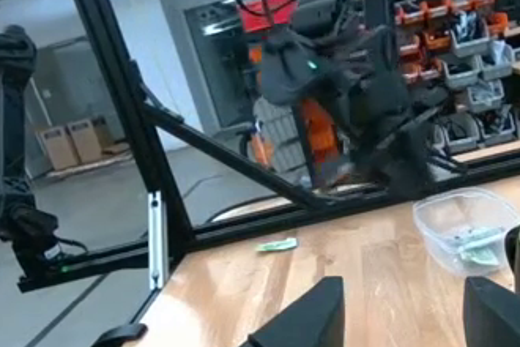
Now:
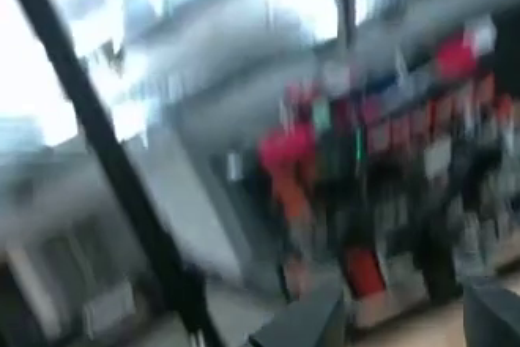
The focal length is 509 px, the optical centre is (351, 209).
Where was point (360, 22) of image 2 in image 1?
out of view
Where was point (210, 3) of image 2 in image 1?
out of view
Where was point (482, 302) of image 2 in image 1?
on the gripper
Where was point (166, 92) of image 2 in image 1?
out of view
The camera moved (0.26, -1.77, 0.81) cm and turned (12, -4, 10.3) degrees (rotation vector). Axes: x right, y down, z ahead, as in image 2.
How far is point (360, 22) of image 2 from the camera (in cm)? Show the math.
Same point in image 1: out of view, so can't triangulate
Estimated depth ≈ 361.9 cm
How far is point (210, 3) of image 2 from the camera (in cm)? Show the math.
Same point in image 1: out of view, so can't triangulate
Estimated depth ≈ 357.5 cm
